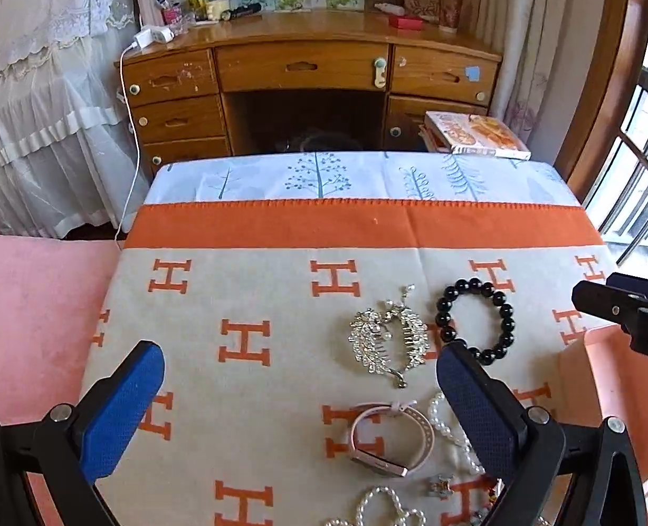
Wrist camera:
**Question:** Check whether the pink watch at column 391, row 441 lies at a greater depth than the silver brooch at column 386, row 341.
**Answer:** no

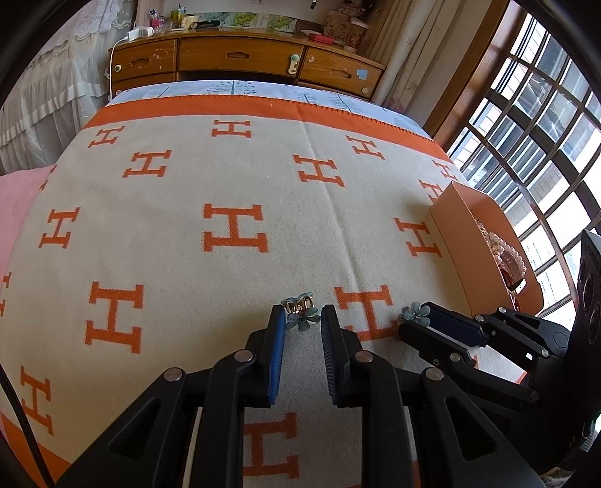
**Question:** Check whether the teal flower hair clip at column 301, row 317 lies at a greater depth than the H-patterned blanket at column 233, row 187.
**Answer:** no

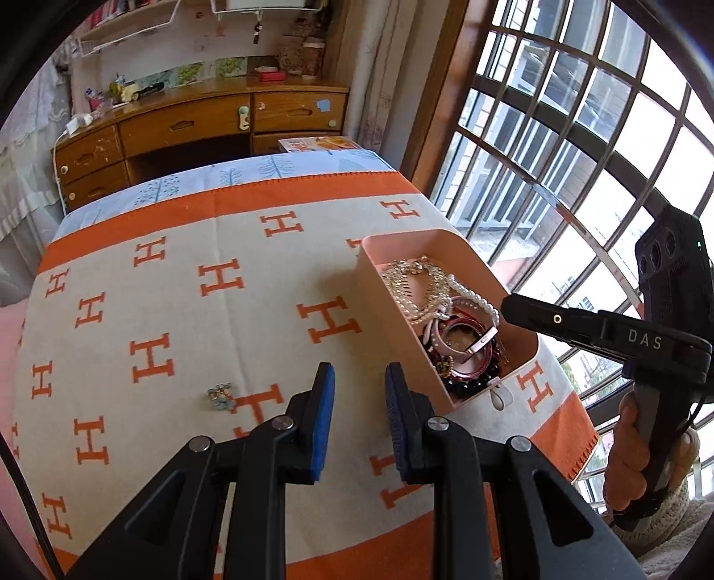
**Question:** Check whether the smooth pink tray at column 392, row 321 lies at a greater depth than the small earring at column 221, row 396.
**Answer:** yes

